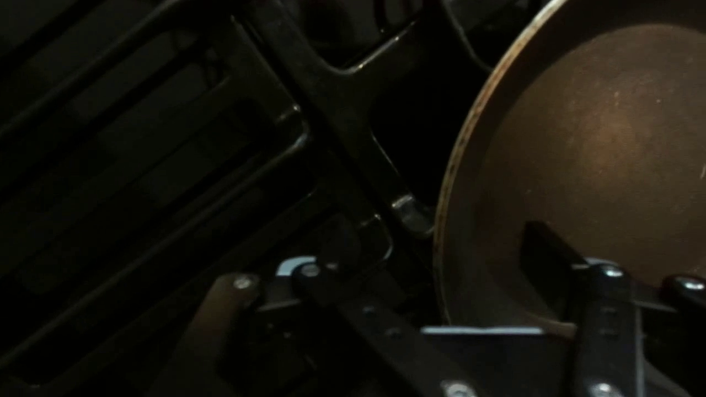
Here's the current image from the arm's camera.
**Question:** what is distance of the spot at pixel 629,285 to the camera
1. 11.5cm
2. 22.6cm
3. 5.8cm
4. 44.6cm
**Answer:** 1.

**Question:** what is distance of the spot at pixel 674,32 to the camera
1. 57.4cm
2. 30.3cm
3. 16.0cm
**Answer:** 3.

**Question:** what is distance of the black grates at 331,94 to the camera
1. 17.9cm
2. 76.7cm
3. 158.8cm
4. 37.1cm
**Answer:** 1.

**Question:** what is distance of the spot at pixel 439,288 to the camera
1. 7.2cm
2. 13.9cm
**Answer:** 2.

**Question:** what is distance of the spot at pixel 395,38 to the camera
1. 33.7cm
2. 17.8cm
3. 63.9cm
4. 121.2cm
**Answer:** 2.

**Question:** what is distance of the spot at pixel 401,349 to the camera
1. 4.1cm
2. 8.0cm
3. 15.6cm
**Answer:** 2.

